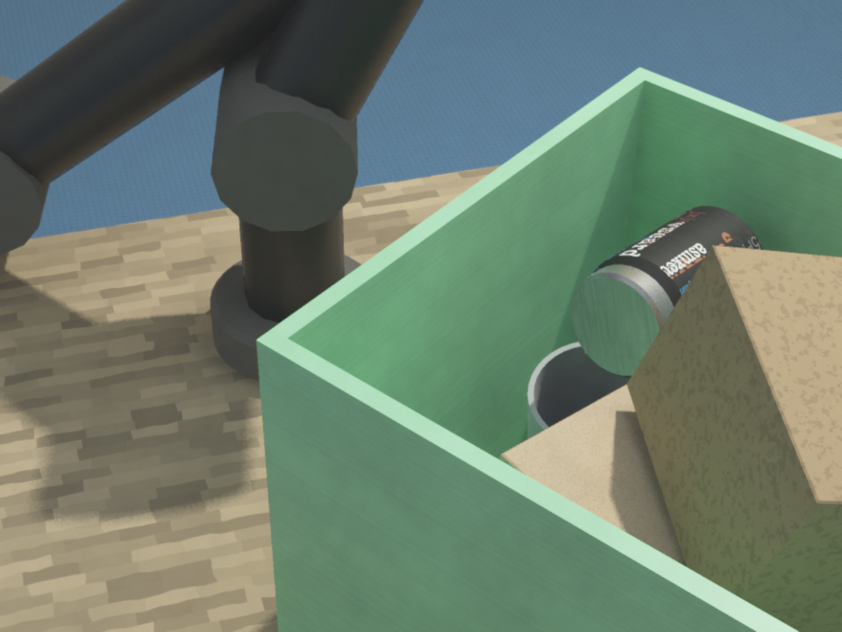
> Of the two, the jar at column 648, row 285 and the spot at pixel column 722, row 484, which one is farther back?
the jar at column 648, row 285
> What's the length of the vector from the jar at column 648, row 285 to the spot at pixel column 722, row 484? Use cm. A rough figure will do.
approximately 14 cm
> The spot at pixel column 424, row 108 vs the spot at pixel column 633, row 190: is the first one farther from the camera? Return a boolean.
true
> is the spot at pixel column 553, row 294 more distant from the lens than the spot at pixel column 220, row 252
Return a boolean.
false
